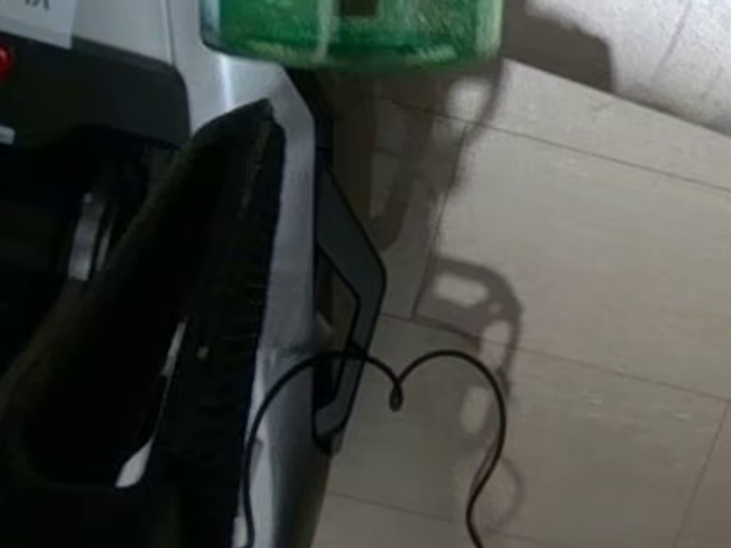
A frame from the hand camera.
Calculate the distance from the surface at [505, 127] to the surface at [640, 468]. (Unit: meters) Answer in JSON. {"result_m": 0.367}
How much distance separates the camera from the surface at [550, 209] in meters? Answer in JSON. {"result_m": 1.031}
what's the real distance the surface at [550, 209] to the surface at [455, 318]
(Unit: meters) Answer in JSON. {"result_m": 0.141}
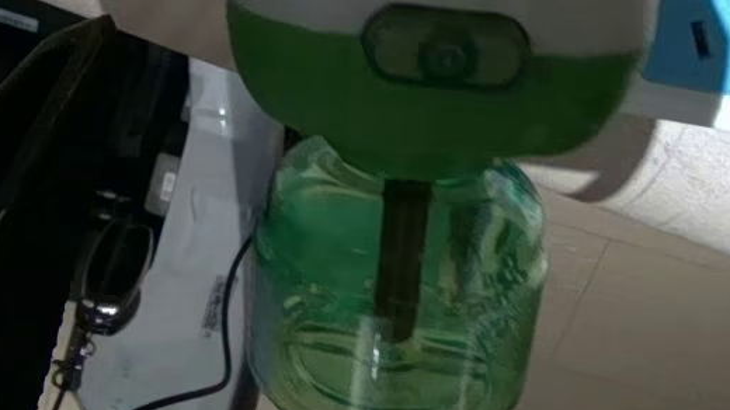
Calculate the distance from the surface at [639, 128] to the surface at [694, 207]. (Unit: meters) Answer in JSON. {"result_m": 0.032}
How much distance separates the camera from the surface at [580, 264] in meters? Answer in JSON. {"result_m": 1.065}
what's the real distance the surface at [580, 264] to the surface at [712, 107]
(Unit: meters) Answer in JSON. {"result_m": 0.909}
